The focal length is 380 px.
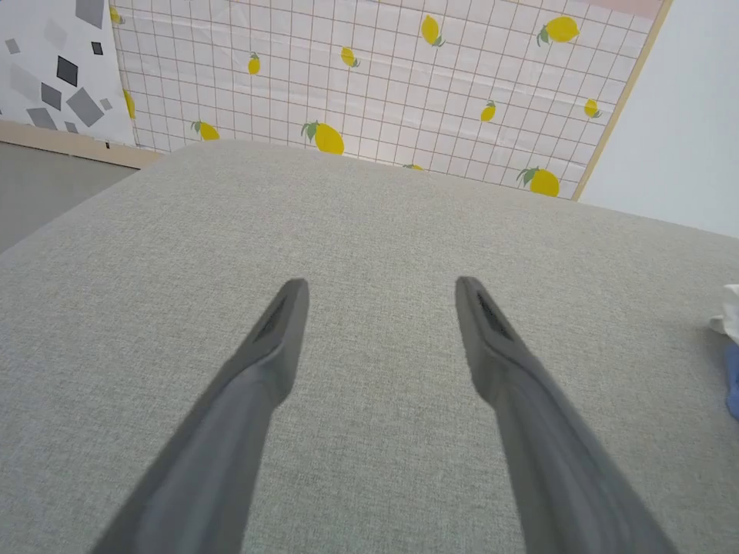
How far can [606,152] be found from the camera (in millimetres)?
1065

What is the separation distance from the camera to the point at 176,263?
0.964ft

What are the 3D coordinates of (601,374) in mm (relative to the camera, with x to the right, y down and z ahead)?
(160, 67, 259)

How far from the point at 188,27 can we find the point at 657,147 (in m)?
1.296

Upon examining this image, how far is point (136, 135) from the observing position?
42.99 inches

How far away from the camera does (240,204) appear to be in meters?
0.374

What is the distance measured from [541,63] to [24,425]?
1040 millimetres

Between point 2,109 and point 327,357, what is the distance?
1.495 metres

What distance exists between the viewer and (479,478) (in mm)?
203

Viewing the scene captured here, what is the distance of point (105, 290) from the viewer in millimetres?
264

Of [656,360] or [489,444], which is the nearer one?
[489,444]

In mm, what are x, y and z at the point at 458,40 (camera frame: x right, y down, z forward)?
(204, -543, 839)

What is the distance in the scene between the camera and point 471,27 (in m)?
0.819

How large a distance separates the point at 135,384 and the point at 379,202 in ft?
0.927

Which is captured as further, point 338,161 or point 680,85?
point 680,85

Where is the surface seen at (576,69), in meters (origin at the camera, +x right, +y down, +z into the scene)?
(0.476, -0.479, 0.839)

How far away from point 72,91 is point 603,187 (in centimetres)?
157.7

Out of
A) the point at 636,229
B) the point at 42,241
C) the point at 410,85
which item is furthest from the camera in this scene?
the point at 410,85

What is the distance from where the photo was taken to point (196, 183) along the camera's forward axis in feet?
1.324

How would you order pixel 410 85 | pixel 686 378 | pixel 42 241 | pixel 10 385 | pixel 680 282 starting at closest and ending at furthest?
pixel 10 385, pixel 686 378, pixel 42 241, pixel 680 282, pixel 410 85

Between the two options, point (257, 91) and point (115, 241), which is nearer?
point (115, 241)

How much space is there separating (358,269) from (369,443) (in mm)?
144

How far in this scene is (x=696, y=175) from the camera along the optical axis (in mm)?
1066
